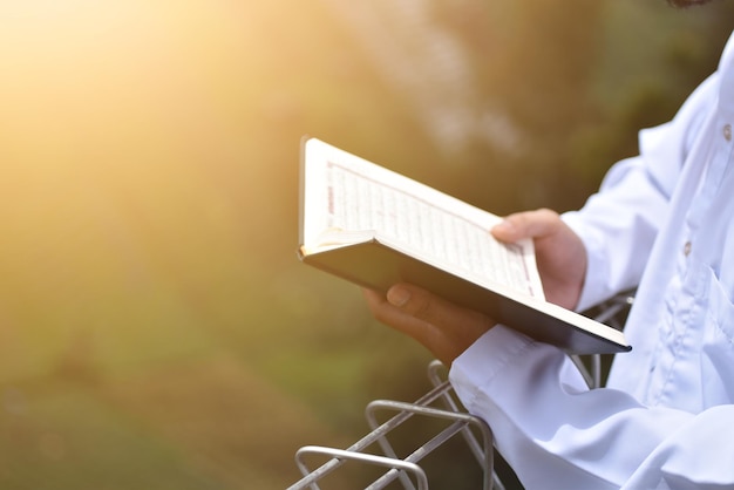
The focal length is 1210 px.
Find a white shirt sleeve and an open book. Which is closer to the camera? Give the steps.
White shirt sleeve: at (636, 202), depth: about 104.6 cm
Open book: at (427, 249), depth: about 80.9 cm
Depths: 80.9 < 104.6
Closer to the camera: open book
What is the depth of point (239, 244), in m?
1.25
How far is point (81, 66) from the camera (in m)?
1.10
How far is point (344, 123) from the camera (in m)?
1.27
